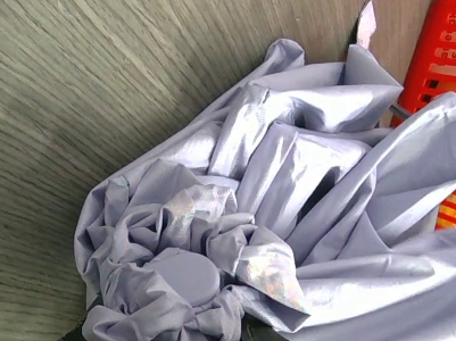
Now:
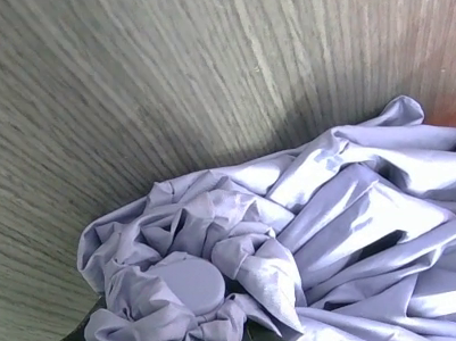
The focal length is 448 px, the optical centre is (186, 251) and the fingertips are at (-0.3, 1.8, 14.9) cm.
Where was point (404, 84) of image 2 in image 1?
[268, 40]
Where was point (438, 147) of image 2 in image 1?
[329, 82]
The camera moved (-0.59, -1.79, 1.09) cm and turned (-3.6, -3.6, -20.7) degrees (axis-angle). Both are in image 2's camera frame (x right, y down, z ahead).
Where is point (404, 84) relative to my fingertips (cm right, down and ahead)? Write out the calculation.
In image 1: (268, 40)
Lens distortion: small
Corrected for the turn = (268, 40) rotated by (3.6, 3.6, 20.7) degrees = (378, 51)
Disparity in y = 51 - 84 = -33 px
Pixels from centre = 51 - 251 = -200 px
Depth = (focal length * move down - pixels from centre * move ahead) / disparity = (448 * (-1.79) - (-200) * 1.09) / (-33) = (-801.92 - (-218)) / (-33) = -583.92 / (-33) = 17.7 cm
Right of the camera = (x - centre x) * depth / focal length = (404 - 186) * 17.7 / 448 = 8.6 cm
Down from the camera = (y - centre y) * depth / focal length = (84 - 251) * 17.7 / 448 = -6.6 cm
Offset = (right, down, depth) - fingertips = (8.6, -6.6, 17.7) - (-0.3, 1.8, 14.9) = (8.9, -8.4, 2.8) cm
Between the fingers? no
